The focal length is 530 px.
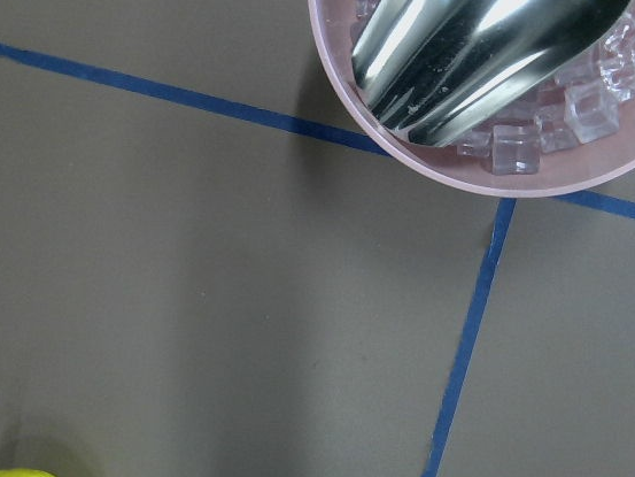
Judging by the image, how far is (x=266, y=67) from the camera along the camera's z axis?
0.35 m

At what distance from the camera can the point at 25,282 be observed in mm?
372

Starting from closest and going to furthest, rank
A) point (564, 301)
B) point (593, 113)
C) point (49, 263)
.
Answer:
point (593, 113) → point (564, 301) → point (49, 263)

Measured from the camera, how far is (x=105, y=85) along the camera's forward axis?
35.7 cm

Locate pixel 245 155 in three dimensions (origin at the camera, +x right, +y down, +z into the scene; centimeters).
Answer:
(-4.8, -5.5, 35.4)

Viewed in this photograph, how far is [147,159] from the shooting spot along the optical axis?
35.9cm

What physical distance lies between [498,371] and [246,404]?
173 millimetres

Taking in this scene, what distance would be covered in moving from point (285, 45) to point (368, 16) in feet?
0.21

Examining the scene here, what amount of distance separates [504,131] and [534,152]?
0.066 ft

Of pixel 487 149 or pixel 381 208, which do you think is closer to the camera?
pixel 487 149

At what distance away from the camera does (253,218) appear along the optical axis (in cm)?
35.7

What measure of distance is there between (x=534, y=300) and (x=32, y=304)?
343 mm

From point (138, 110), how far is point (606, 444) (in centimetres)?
38.5

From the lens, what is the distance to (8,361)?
0.38 meters

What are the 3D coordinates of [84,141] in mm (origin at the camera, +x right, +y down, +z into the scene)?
(-157, -65, 361)

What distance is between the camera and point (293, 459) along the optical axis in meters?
0.37

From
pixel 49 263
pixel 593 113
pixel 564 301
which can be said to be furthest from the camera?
pixel 49 263

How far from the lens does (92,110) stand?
35.9 centimetres

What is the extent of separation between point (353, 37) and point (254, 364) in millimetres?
220

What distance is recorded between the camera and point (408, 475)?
1.195ft

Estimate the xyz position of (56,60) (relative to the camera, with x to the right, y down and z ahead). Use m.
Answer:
(-0.174, -0.119, 0.357)

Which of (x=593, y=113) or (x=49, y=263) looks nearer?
(x=593, y=113)

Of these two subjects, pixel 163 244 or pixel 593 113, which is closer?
pixel 593 113
